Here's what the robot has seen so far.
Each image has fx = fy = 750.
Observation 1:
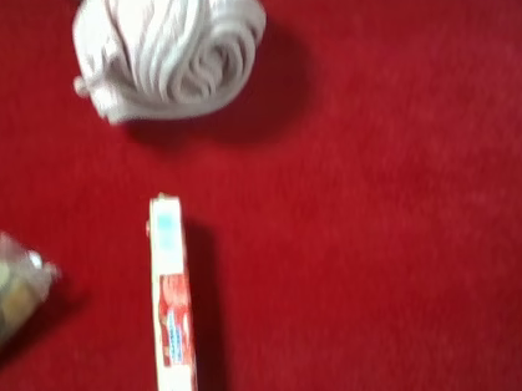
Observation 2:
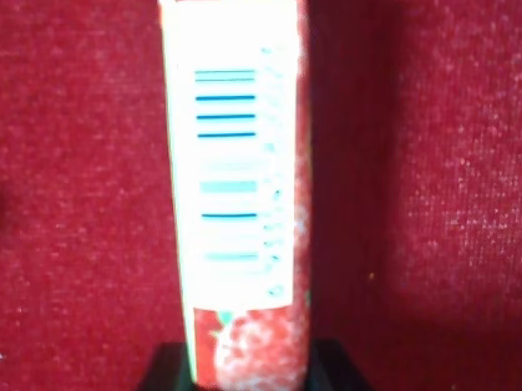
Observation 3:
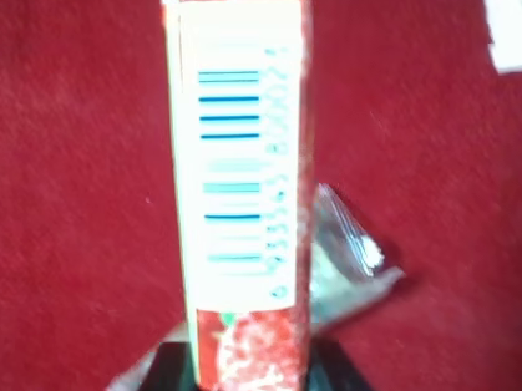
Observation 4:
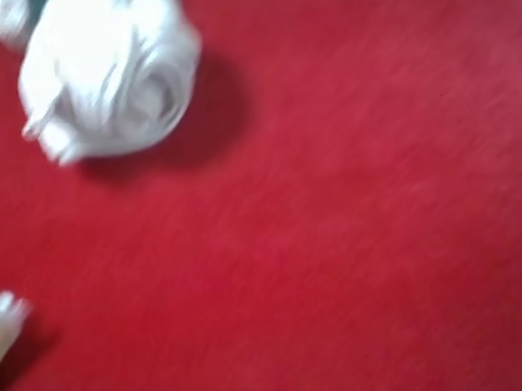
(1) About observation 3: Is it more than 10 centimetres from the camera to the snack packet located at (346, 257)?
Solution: Yes
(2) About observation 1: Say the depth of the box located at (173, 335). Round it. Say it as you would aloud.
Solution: Thirty-four centimetres
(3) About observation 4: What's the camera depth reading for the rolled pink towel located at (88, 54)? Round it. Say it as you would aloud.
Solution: Thirty-eight centimetres
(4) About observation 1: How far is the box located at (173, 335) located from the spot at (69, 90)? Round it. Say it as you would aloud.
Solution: Seventeen centimetres
